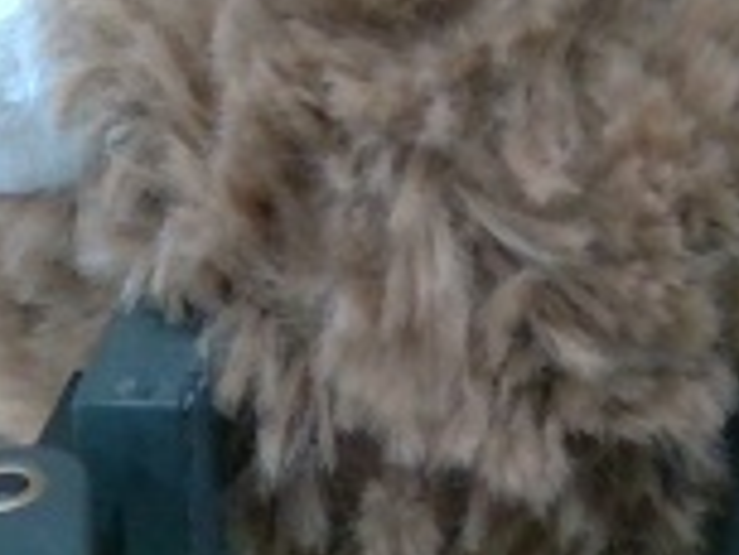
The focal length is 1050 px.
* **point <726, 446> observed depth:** 0.083 m.
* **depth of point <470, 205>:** 0.079 m.
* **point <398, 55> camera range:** 0.078 m.
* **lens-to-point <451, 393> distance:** 0.080 m.
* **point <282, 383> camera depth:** 0.083 m.
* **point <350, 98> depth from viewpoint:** 0.079 m.
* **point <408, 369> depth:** 0.080 m.
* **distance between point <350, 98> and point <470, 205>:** 0.012 m.
